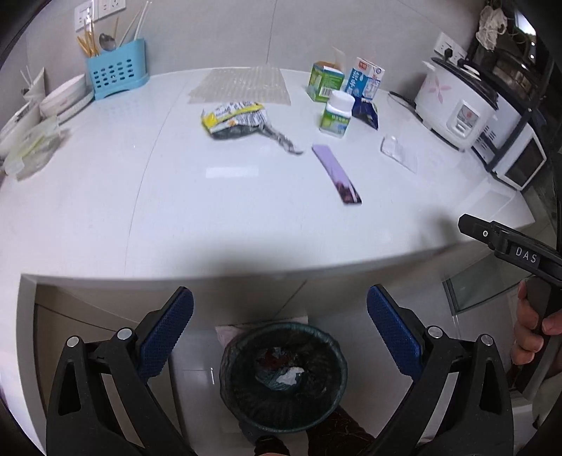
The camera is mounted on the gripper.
depth of pixel (153,80)
In cm, please. Reply in plain English. Answer: Close to 38cm.
Am I right that pixel (167,395) is closer to the camera than pixel (127,301), or not? Answer: no
what depth is pixel (355,116) at
In cm, please. Reply in plain English. Answer: Roughly 36cm from the viewpoint.
Verify: pixel (414,324) has smaller depth from the camera than pixel (444,247). Answer: yes
Has pixel (114,259) got more than 7cm of space between it and the camera? Answer: yes
